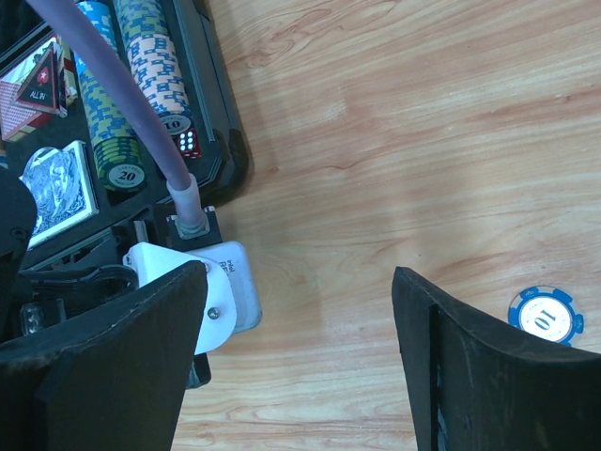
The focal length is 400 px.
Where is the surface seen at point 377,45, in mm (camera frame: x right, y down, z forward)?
(58, -134, 297)

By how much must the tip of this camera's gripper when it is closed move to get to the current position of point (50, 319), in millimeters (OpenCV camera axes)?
(-119, 28, 46)

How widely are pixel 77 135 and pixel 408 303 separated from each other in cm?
33.2

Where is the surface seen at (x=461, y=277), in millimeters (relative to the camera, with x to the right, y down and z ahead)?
(105, 34, 259)

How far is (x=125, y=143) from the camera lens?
0.310 m

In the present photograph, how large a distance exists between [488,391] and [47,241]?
0.372 m

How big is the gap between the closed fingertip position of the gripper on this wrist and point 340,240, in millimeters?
150

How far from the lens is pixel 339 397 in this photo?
0.286 metres

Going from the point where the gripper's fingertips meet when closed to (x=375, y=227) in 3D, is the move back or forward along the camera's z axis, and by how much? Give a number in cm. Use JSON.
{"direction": "forward", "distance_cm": 13.7}

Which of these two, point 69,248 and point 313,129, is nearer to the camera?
point 313,129

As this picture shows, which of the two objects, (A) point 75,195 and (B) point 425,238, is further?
(A) point 75,195

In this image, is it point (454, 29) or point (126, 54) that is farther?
point (126, 54)

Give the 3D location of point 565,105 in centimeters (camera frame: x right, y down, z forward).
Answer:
(16.5, -7.5, 24.3)

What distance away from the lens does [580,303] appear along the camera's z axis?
231mm

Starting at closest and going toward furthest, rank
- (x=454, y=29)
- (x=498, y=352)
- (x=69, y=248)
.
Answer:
(x=498, y=352), (x=454, y=29), (x=69, y=248)

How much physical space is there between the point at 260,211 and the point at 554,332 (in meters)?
0.218

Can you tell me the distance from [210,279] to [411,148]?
17.5 cm

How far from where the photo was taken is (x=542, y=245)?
24.1 centimetres

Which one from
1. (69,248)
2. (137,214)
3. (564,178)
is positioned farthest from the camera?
(69,248)

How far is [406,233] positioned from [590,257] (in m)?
0.109

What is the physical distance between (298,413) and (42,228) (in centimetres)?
25.9

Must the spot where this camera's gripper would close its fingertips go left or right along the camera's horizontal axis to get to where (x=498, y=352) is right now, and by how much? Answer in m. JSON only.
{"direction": "right", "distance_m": 0.034}

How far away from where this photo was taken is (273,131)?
328 millimetres

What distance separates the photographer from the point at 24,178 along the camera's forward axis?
1.153 ft

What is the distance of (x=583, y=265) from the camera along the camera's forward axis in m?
0.231

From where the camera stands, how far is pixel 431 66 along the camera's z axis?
0.279 metres

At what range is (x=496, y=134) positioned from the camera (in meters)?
0.258
